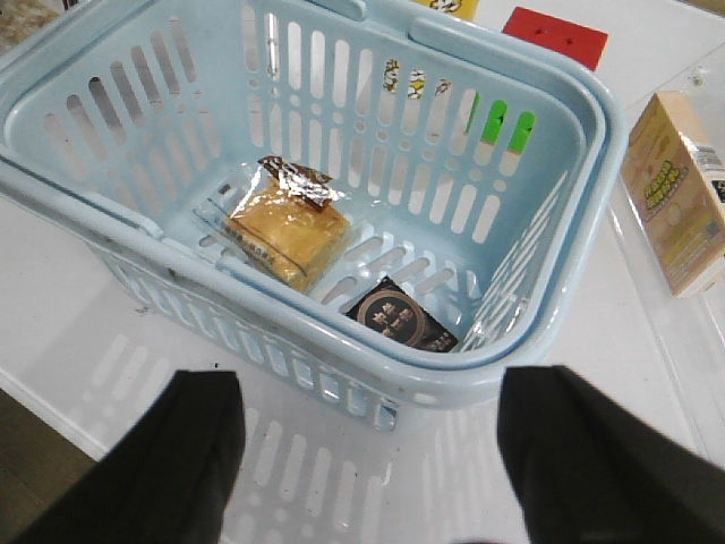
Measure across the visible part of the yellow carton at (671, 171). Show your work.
Real size ≈ 15.6 cm
Edge pixels: (644, 111), (719, 276)
Size in the image = √((719 − 644)² + (276 − 111)²) = 181 px
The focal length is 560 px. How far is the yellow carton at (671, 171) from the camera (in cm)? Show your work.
Distance from the camera = focal length × real size ÷ size in the image = 560 × 15.6 ÷ 181 = 48.3 cm
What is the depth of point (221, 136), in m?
0.476
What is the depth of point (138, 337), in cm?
42.0
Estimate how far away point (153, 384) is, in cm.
40.1
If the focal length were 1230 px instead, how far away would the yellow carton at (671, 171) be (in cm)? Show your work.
Distance from the camera = focal length × real size ÷ size in the image = 1230 × 15.6 ÷ 181 = 106.0 cm
